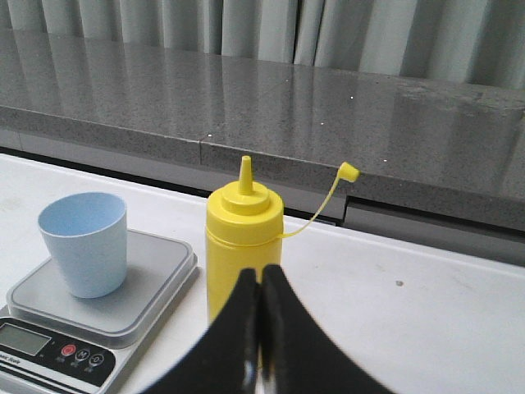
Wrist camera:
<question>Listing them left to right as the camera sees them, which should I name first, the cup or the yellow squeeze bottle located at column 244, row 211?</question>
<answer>the cup</answer>
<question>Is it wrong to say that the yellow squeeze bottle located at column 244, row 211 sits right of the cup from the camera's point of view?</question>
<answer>no</answer>
